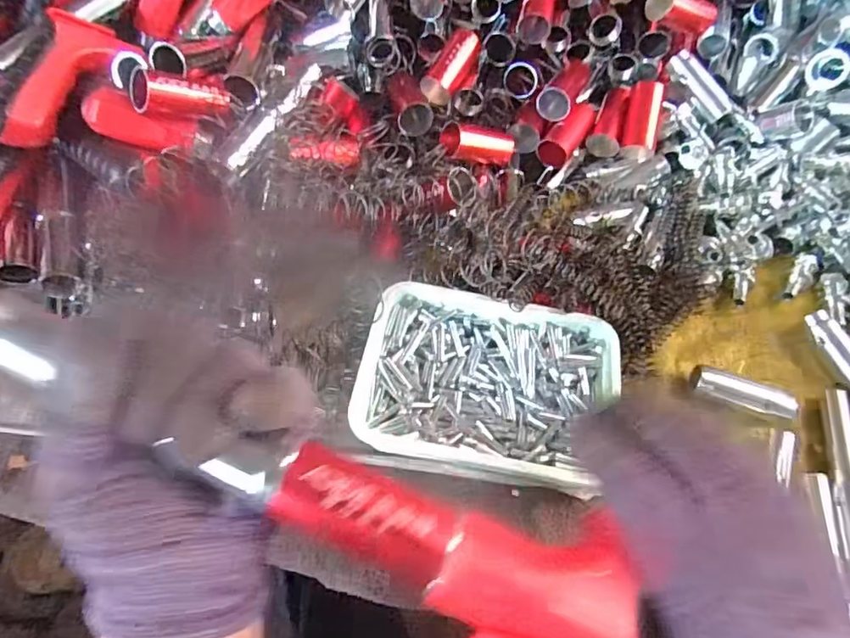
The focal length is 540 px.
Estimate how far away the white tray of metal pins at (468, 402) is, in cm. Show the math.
Endpoints: (365, 345), (619, 393)
Actual size ≈ 18.2 cm
Apparent size = sqrt((619 - 365)^2 + (393 - 345)^2) = 258 px
Distance = focal length * actual size / apparent size = 540 * 18.2 / 258 = 38.1 cm
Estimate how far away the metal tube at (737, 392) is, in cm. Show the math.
Endpoints: (690, 376), (798, 412)
Actual size ≈ 8.6 cm
Apparent size = sqrt((798 - 690)^2 + (412 - 376)^2) = 114 px
Distance = focal length * actual size / apparent size = 540 * 8.6 / 114 = 40.7 cm
